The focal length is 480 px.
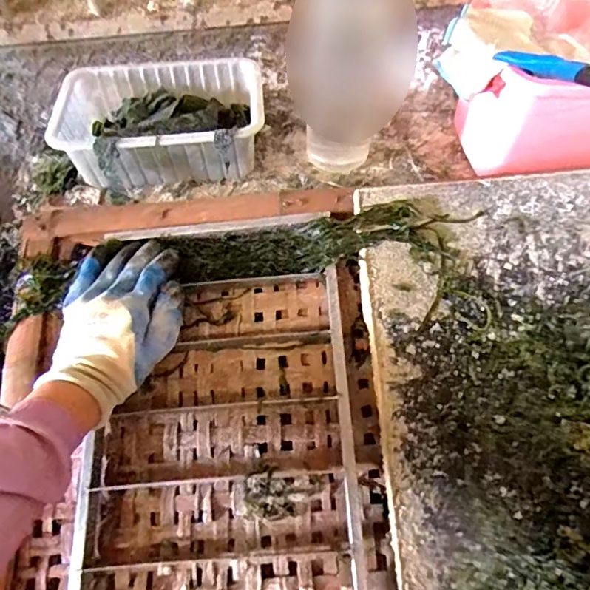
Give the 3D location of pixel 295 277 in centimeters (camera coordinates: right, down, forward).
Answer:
(0.0, -1.8, 49.6)

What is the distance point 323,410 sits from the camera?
0.459 meters

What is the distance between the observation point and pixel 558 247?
0.470m

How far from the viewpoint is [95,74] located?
0.641 m

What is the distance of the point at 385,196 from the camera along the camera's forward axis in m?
0.507

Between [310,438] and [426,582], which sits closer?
[426,582]

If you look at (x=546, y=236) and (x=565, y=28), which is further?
(x=565, y=28)

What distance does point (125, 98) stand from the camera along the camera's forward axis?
0.655 meters

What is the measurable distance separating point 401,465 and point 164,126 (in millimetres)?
476

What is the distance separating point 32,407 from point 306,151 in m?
0.462

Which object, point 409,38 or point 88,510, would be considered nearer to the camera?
point 88,510

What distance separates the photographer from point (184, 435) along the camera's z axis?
459mm

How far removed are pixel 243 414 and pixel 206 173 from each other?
1.074 ft

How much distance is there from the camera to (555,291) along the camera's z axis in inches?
17.88

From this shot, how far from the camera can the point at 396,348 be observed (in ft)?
1.468

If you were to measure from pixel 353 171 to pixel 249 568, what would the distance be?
480mm

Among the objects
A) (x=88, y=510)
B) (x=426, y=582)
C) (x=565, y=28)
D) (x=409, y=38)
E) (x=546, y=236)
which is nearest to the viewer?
(x=426, y=582)

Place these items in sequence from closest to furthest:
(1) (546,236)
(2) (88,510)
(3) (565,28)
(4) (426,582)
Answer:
(4) (426,582)
(2) (88,510)
(1) (546,236)
(3) (565,28)

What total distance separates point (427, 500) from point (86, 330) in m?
0.334

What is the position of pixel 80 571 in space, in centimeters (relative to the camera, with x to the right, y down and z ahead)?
(-17.9, 23.2, 40.1)

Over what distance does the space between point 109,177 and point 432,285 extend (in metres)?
0.405

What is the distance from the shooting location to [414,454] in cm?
41.5

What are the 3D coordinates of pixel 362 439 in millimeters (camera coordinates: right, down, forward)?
(64, 136, 450)
